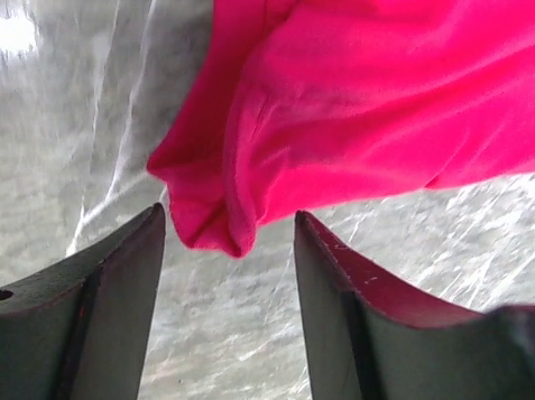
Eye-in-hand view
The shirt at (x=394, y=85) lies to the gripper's right.
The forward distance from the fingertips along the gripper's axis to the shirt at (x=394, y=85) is 3.9 centimetres.
